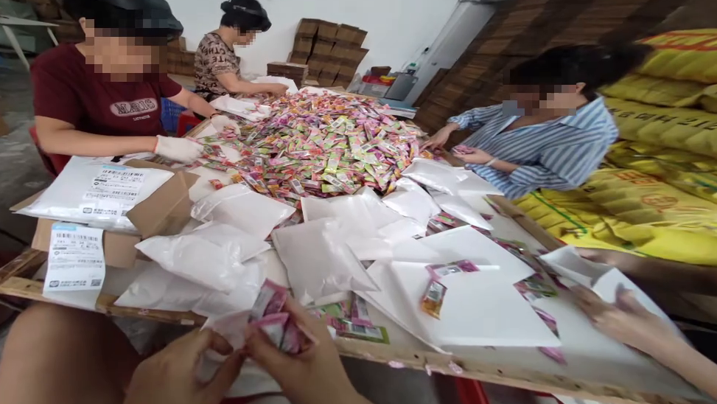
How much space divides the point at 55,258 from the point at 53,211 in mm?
97

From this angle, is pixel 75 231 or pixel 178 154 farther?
pixel 178 154

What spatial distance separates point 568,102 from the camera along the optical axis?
1131 mm

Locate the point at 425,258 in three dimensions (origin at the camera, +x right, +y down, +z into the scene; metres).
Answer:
(0.135, 0.169, 0.657)

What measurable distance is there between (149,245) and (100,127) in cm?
61.0

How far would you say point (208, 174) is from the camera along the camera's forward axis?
0.582m

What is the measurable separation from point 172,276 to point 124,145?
1.544 feet

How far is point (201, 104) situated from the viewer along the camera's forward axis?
2.234 ft

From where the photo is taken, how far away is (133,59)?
364 millimetres

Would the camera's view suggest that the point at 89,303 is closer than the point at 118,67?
Yes

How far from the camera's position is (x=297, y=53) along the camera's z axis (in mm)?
3359

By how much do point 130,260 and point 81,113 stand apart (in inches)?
23.32

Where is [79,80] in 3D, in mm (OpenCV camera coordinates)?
(-665, -401, 320)

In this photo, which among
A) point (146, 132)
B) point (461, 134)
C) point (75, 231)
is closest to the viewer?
point (75, 231)

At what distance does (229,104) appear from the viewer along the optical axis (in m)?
0.938

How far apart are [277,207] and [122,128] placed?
0.619 meters

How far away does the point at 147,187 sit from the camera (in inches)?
11.45

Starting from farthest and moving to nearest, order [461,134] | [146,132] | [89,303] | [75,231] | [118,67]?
[461,134] > [146,132] > [118,67] > [89,303] > [75,231]

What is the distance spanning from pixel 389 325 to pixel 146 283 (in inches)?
16.55

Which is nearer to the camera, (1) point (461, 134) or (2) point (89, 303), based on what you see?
(2) point (89, 303)

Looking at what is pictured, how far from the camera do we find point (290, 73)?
169.4 centimetres

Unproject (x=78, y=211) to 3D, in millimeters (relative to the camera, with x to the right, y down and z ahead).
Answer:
(-410, 30, 225)

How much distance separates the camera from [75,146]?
12.92 inches
